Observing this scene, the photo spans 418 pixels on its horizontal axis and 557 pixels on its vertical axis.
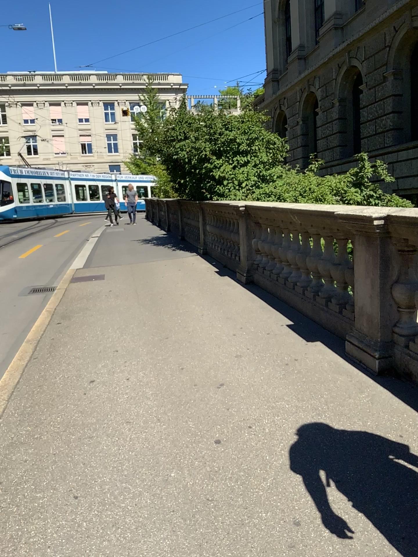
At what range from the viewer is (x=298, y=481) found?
2.06 m

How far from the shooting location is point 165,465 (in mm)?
2256

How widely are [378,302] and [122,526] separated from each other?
6.75 feet

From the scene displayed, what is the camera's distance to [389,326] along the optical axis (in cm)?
301

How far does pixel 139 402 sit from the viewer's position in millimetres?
2949

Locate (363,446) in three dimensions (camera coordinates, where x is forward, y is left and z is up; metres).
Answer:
(2.30, -0.76, -0.84)

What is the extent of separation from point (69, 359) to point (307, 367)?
1.89 metres

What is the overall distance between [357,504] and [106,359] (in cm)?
237

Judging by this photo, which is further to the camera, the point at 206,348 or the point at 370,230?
the point at 206,348

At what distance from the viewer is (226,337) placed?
4.10 metres

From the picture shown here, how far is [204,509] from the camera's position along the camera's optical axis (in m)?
1.93

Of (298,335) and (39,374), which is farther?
(298,335)

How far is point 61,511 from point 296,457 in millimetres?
1089

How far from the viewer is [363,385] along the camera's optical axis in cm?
294

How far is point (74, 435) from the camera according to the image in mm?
2605

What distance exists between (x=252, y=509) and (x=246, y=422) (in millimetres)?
708

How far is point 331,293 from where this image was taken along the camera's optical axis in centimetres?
403

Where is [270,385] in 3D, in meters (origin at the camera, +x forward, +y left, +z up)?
(3.05, -0.39, -0.71)

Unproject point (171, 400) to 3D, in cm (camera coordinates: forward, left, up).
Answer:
(294, 24, -78)

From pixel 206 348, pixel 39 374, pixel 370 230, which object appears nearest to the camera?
pixel 370 230

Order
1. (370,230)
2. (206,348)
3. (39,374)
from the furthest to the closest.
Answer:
(206,348) → (39,374) → (370,230)

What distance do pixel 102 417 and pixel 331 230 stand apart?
2298 millimetres
